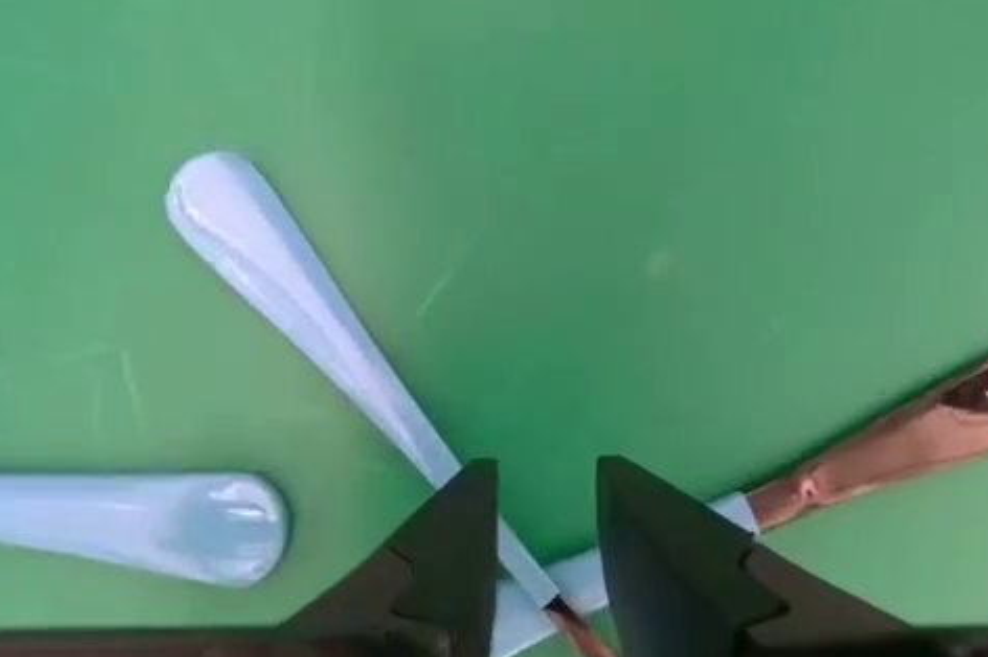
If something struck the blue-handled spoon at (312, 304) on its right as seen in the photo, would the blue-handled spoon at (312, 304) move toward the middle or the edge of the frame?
The edge.

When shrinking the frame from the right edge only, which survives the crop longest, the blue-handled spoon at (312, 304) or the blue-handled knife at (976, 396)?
The blue-handled spoon.

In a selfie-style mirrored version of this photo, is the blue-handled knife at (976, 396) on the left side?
Yes.

